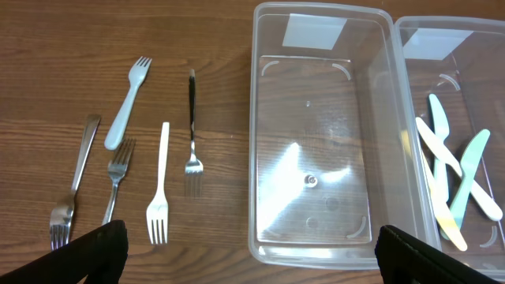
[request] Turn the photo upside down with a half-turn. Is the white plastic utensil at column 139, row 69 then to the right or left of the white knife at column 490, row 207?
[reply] right
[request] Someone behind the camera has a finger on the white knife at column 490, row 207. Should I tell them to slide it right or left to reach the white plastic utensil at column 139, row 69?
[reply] left
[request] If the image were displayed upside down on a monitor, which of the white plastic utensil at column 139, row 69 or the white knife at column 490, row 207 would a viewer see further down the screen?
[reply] the white plastic utensil
